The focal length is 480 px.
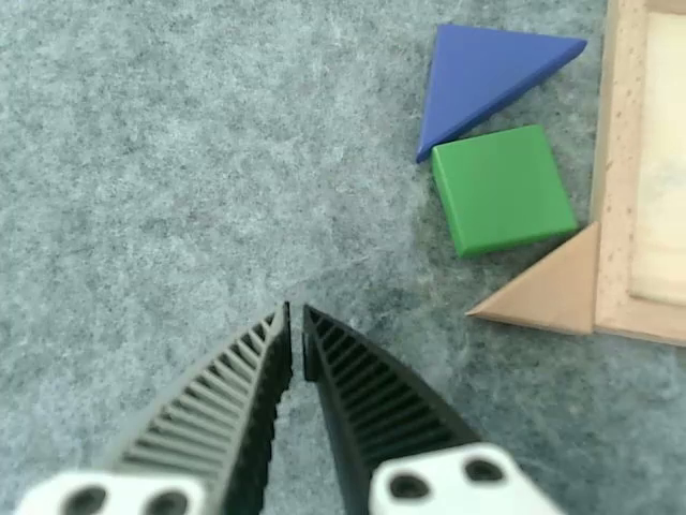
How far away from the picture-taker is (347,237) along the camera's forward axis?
0.16 metres

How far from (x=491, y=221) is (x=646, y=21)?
3.46 inches

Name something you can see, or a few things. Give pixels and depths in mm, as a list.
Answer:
- green square (503, 188): 146 mm
- tan triangle (552, 295): 139 mm
- blue triangle (488, 70): 155 mm

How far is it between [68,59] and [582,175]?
0.18 m

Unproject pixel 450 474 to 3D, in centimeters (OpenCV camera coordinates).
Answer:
(1.6, 3.3, 7.2)

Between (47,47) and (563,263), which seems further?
(47,47)

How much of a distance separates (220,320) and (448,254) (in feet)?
0.24

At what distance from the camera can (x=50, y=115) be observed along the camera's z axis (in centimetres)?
16.9

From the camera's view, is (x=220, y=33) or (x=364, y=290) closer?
(x=364, y=290)

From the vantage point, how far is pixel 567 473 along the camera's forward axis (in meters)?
0.14

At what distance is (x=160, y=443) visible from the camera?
0.08 meters

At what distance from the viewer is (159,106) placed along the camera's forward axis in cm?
16.8

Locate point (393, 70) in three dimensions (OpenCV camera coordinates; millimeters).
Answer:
(18, -64, 167)

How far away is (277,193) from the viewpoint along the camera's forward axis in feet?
0.53

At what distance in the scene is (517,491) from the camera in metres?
0.07

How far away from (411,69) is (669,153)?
0.09 metres

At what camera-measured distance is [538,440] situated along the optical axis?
0.14m

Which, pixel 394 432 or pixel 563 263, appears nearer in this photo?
pixel 394 432
